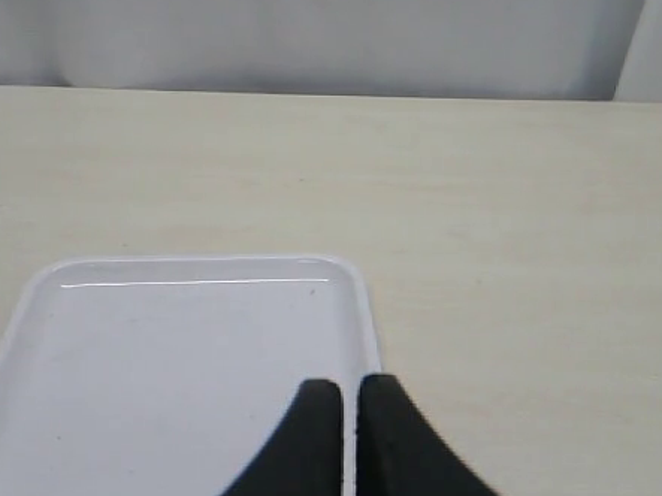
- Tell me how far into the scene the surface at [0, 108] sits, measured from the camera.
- about 25.6 in
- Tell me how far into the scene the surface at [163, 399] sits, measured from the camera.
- about 14.7 in
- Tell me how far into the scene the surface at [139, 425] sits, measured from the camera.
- about 14.1 in
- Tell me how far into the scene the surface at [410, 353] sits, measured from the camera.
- about 16.1 in
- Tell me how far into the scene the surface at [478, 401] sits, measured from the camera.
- about 15.0 in
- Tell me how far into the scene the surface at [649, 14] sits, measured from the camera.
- about 24.9 in
